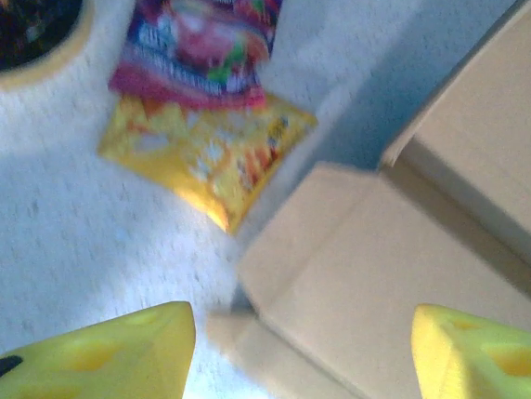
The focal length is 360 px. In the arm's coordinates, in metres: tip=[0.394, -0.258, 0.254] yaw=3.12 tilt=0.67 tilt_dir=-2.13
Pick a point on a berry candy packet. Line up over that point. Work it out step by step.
Berry candy packet: pixel (202, 28)
Going straight down, the gripper lands at: (201, 251)
Error right in the picture ≈ -0.009 m
Error up in the picture ≈ 0.180 m
Picture right, in the arm's axes = (cos(yaw), sin(yaw)) = (cos(3.12), sin(3.12)) = (-1.000, 0.022)
Picture up, in the arm's axes = (-sin(yaw), cos(yaw)) = (-0.022, -1.000)
Move = error right × picture right + error up × picture up = -0.009 × (-1.000, 0.022) + 0.180 × (-0.022, -1.000) = (0.005, -0.180) m
Target = tip + move = (0.394, -0.258) + (0.005, -0.180) = (0.399, -0.438) m
Distance to move = √(0.005² + (-0.180)²) = 0.180 m
Lined up before the move (within 0.02 m)? 0.180 ≥ 0.02, so no
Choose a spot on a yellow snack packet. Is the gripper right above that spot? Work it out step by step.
Yellow snack packet: pixel (217, 157)
Going straight down, the gripper lands at: (201, 251)
Error right in the picture ≈ 0.008 m
Error up in the picture ≈ 0.078 m
Picture right, in the arm's axes = (cos(yaw), sin(yaw)) = (cos(3.12), sin(3.12)) = (-1.000, 0.022)
Picture up, in the arm's axes = (-sin(yaw), cos(yaw)) = (-0.022, -1.000)
Move = error right × picture right + error up × picture up = 0.008 × (-1.000, 0.022) + 0.078 × (-0.022, -1.000) = (-0.010, -0.078) m
Target = tip + move = (0.394, -0.258) + (-0.010, -0.078) = (0.384, -0.336) m
Distance to move = √((-0.010)² + (-0.078)²) = 0.079 m
Lined up (within 0.02 m)? 0.079 ≥ 0.02, so no
